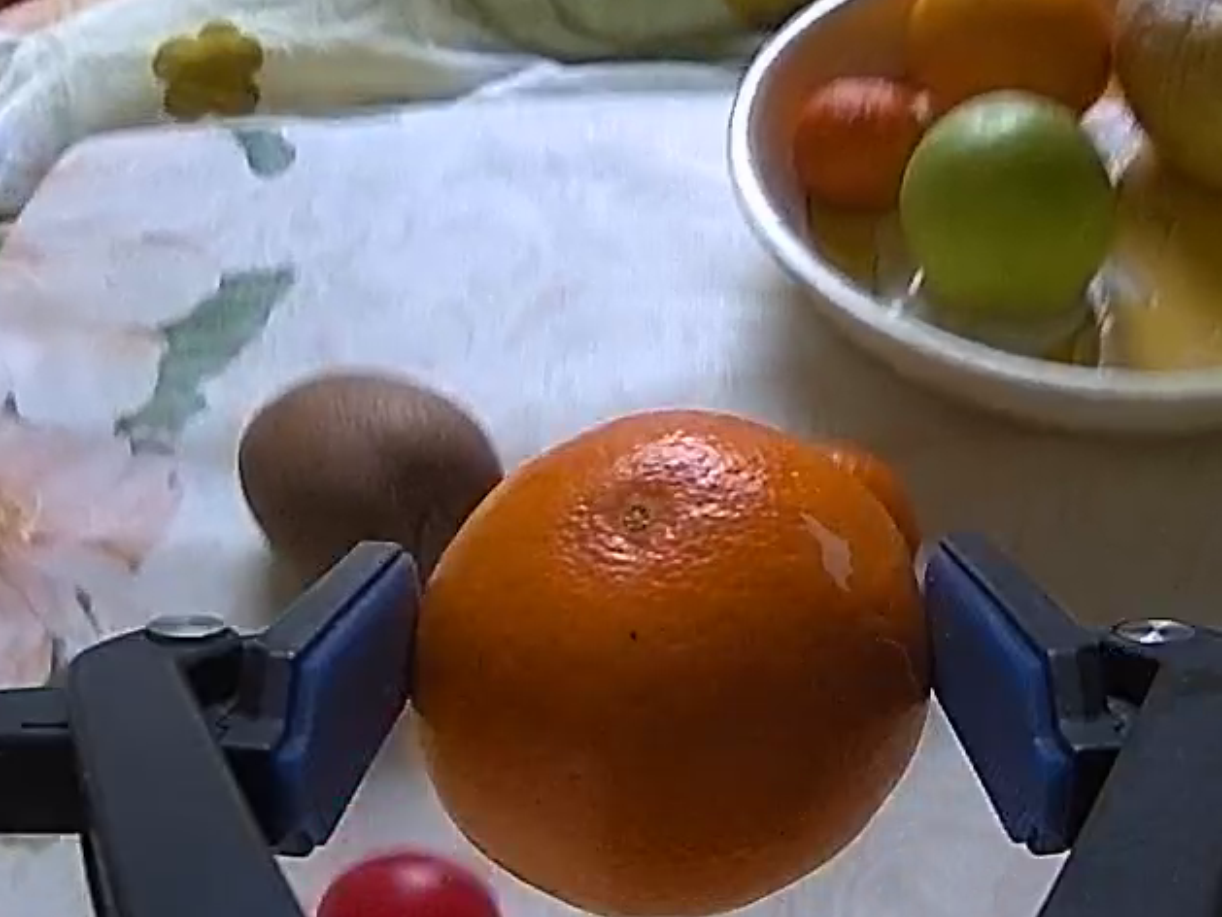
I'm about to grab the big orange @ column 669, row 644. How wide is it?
about 4.8 cm
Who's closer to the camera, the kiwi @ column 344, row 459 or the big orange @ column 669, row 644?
the big orange
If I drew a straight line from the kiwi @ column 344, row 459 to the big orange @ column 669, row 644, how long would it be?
about 18.0 cm
